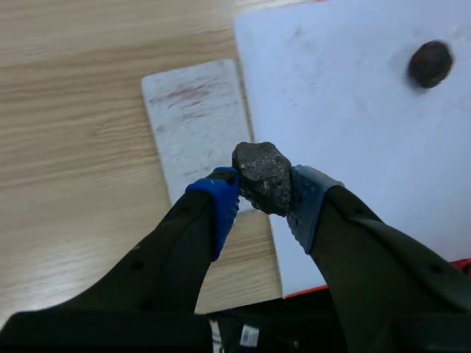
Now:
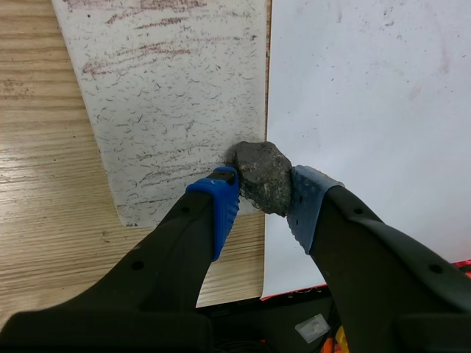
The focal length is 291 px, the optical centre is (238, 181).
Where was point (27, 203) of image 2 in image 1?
[122, 215]
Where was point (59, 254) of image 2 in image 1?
hidden
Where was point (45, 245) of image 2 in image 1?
[130, 246]
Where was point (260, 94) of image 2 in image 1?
[244, 130]
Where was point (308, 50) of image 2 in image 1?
[270, 106]
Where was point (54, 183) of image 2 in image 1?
[138, 200]
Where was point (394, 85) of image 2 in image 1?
[330, 117]
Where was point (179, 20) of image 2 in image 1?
[198, 101]
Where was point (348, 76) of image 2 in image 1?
[298, 116]
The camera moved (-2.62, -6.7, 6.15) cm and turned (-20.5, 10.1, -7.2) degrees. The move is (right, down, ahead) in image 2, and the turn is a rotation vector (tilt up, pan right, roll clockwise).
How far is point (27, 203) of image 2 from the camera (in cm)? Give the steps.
Match in image 1: (122, 215)
Lens distortion: small
Corrected for the turn = (122, 215) rotated by (20.5, -10.1, 7.2) degrees = (55, 87)
Disparity in y = 87 - 203 = -116 px
Pixels from centre = 87 - 181 = -94 px
Depth = (focal length × move down - pixels from centre × move ahead) / disparity = (291 × (-6.7) - (-94) × 6.15) / (-116) = (-1949.7 - (-578.1)) / (-116) = -1371.6 / (-116) = 11.8 cm
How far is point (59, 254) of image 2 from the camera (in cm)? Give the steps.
Match in image 1: hidden, so can't triangulate
Depth by eye ≈ 13.4 cm
